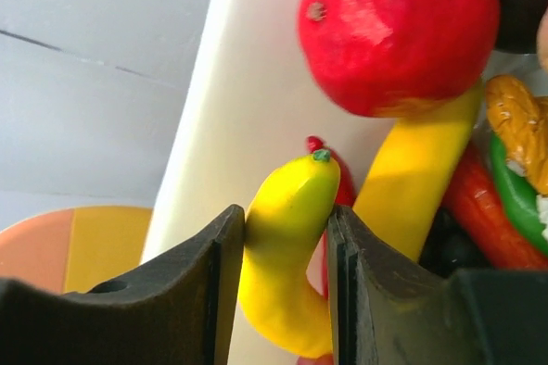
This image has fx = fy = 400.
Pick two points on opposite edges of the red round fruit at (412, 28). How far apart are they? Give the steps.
True size ≈ 7.1 cm
Opposite edges: (299, 28), (497, 28)
Size in pixels = 497 - 299 = 198 px
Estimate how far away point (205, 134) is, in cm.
19.0
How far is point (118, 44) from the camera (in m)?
0.301
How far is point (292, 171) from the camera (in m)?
0.126
